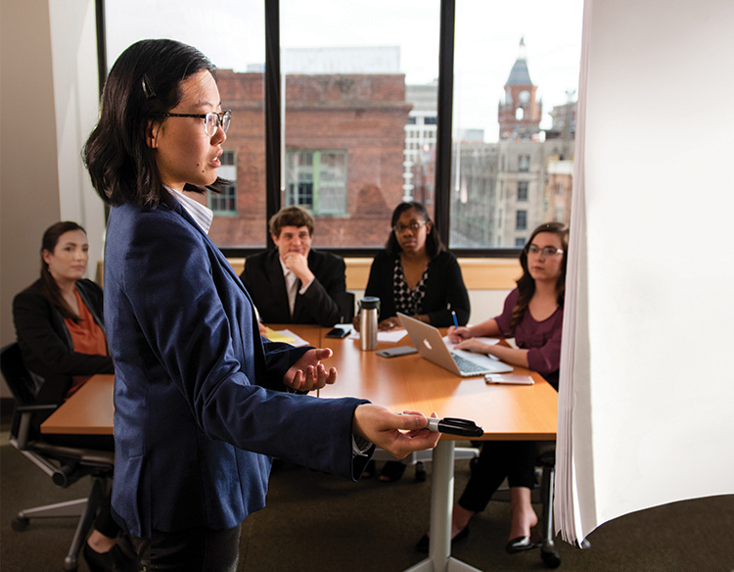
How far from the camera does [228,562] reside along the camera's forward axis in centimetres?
113

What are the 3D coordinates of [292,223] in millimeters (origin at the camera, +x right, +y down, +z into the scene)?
(-415, -345, 3320)

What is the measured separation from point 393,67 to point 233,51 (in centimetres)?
118

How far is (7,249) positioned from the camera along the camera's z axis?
387 cm

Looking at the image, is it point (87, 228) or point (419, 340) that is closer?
point (419, 340)

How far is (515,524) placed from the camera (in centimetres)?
252

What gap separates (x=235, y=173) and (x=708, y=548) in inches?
145

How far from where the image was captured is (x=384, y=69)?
4449mm

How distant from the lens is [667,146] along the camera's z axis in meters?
0.84

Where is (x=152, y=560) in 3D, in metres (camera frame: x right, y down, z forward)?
(-0.38, 0.49, 1.07)

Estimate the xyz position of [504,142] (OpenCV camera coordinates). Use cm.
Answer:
(104, -109, 454)

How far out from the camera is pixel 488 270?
4430 millimetres

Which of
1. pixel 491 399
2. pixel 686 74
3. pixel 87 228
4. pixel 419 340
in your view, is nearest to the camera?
pixel 686 74

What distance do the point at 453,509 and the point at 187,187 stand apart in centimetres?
203

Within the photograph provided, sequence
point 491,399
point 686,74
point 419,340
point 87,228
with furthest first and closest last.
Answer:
point 87,228 > point 419,340 > point 491,399 > point 686,74

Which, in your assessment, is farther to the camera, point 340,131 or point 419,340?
point 340,131

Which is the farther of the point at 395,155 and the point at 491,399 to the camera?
the point at 395,155

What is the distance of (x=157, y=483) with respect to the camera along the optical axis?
1013 mm

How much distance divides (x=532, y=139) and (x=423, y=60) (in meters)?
1.02

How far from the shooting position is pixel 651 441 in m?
0.91

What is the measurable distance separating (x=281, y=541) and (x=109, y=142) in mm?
2077

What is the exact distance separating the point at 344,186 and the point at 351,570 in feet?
9.64

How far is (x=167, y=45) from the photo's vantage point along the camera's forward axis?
96cm
